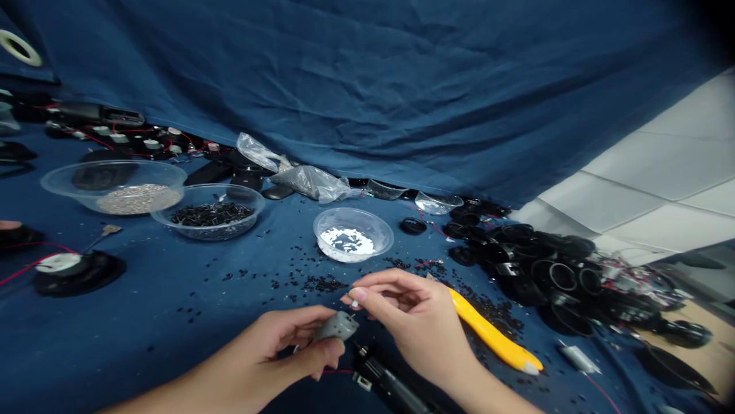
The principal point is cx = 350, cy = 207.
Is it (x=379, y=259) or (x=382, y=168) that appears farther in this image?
(x=382, y=168)

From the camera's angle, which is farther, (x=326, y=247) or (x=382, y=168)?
(x=382, y=168)

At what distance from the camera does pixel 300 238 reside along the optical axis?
337 mm

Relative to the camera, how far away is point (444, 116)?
1.340 feet

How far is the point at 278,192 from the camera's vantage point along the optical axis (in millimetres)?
448

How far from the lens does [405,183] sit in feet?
1.729

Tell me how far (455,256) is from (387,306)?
30.8 cm

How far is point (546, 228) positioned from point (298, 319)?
2.407ft

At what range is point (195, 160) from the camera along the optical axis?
449mm

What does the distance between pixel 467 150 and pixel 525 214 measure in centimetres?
40.0

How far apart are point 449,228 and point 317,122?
0.480 metres

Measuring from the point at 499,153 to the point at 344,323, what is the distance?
0.581 meters

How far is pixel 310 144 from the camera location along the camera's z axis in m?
0.488

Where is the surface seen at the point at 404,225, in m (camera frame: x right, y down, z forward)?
(0.127, 0.056, 0.430)

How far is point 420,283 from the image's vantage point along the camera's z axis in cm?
16.3

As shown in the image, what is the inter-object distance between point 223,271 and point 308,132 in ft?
1.411

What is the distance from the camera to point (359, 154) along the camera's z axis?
0.504 metres

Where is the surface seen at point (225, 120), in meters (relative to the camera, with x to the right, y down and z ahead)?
(-0.313, -0.289, 0.459)

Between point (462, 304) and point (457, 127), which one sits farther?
point (457, 127)

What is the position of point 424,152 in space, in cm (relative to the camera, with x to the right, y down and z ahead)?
(19.6, -19.5, 48.5)

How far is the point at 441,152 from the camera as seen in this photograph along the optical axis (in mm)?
481

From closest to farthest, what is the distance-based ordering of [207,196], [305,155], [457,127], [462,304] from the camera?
[462,304]
[207,196]
[457,127]
[305,155]

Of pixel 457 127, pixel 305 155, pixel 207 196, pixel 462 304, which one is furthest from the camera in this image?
pixel 305 155
